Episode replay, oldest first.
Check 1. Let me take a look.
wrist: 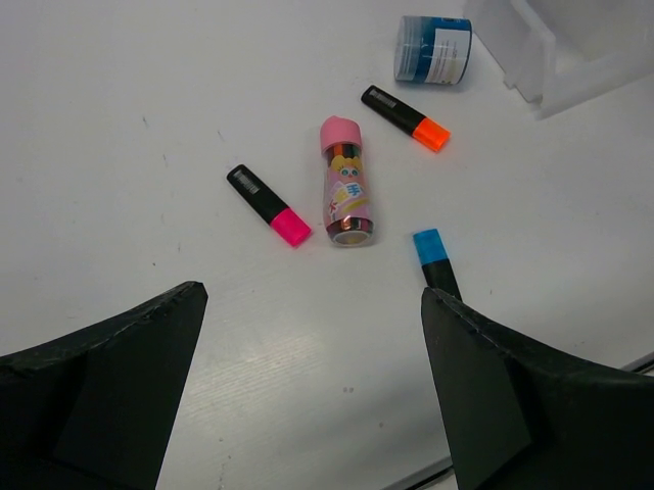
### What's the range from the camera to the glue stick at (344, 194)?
36.8cm

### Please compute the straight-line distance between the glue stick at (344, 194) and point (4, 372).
31.8cm

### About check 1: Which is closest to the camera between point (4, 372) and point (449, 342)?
point (4, 372)

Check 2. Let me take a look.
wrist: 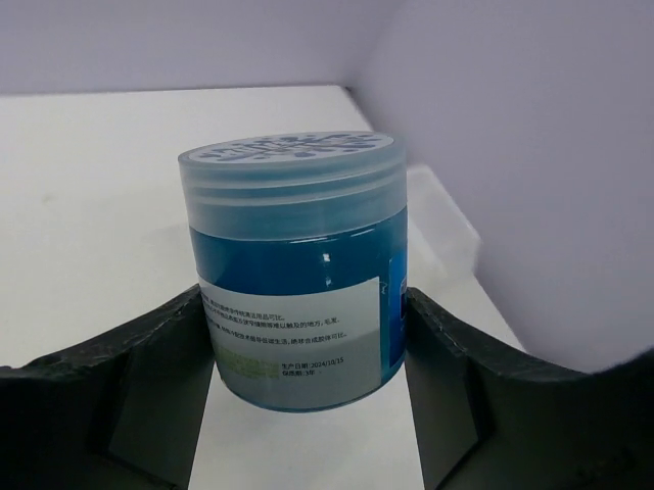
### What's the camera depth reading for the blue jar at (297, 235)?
10.1cm

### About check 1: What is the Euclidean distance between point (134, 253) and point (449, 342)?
36.0cm

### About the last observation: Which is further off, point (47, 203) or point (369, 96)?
point (369, 96)

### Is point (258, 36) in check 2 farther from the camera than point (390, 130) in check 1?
yes

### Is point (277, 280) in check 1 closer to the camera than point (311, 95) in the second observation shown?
yes

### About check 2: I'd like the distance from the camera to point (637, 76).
47.4cm

